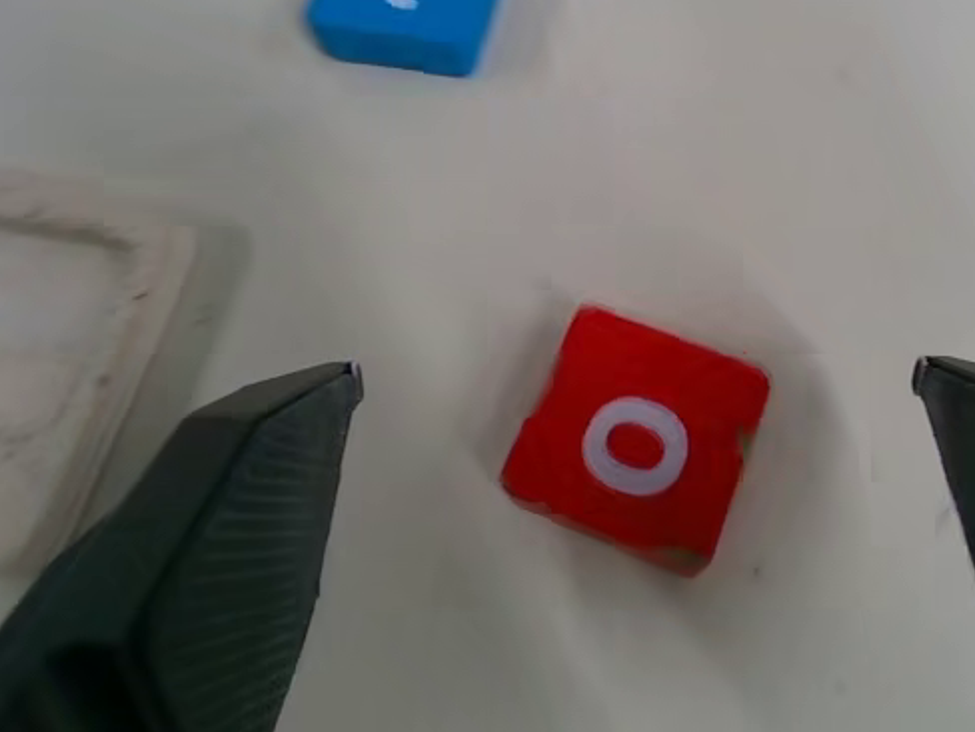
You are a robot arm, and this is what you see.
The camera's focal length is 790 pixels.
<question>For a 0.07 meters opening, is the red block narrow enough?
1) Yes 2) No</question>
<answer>1)</answer>
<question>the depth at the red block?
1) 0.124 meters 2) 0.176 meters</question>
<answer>1)</answer>
